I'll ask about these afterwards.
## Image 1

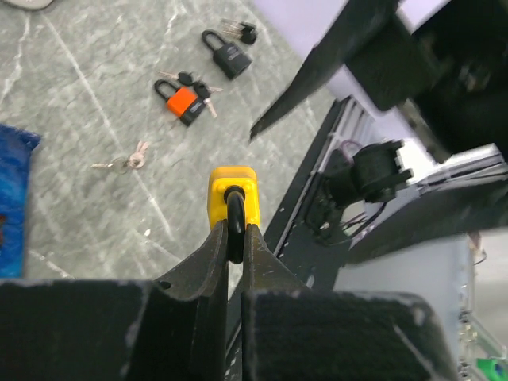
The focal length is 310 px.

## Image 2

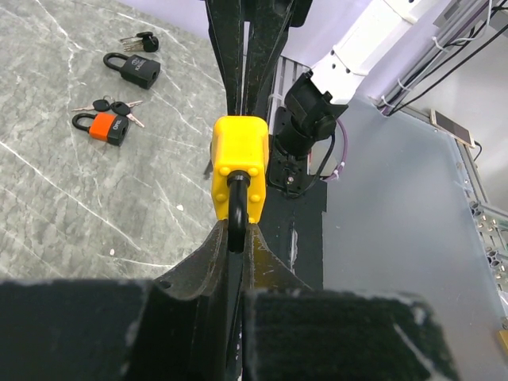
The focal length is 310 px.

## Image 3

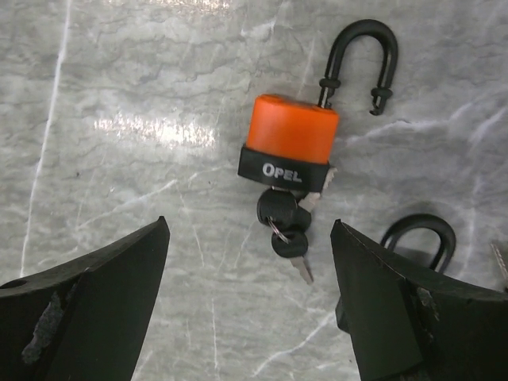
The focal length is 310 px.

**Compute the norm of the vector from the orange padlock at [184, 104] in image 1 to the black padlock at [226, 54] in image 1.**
roughly 14.0 cm

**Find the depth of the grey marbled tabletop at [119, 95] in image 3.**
roughly 17.4 cm

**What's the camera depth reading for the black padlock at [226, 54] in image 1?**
roughly 50.4 cm

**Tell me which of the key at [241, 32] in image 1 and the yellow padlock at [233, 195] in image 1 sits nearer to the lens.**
the yellow padlock

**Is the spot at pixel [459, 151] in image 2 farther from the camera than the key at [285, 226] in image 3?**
yes

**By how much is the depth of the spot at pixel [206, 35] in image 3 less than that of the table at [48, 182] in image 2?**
23.7 cm

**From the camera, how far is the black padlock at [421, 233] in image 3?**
roughly 18.9 cm

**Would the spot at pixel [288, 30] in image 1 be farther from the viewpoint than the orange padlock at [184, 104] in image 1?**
yes

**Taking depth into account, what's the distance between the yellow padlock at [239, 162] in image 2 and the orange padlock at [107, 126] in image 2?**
roughly 37.7 cm

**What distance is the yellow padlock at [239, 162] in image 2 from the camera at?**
roughly 13.4 cm

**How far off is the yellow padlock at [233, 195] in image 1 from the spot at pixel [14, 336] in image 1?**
roughly 11.6 cm

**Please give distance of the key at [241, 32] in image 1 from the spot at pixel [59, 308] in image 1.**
roughly 61.8 cm

